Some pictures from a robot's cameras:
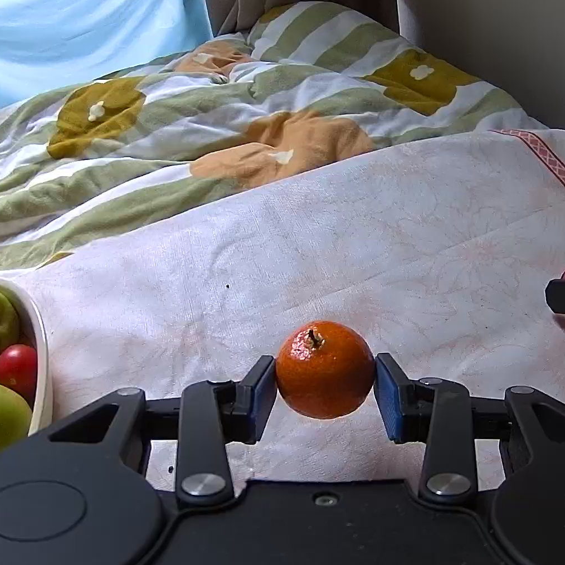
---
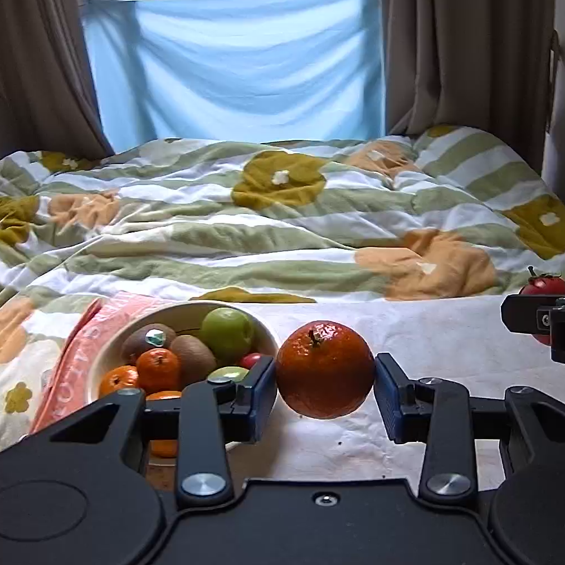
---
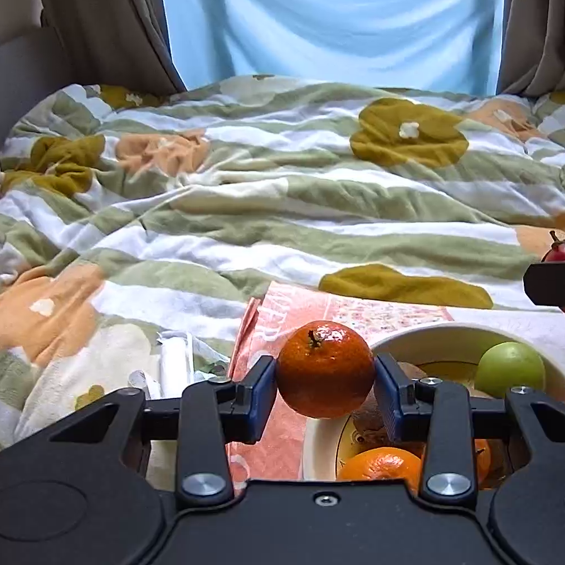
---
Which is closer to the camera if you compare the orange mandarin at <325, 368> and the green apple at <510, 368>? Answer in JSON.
{"result": "orange mandarin"}

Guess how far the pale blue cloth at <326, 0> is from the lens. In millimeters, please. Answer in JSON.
{"result_mm": 1165}

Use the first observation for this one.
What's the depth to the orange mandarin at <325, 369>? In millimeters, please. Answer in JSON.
{"result_mm": 133}

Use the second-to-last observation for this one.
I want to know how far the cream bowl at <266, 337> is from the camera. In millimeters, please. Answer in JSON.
{"result_mm": 401}

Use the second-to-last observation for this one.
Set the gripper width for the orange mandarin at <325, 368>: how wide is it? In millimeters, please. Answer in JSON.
{"result_mm": 34}

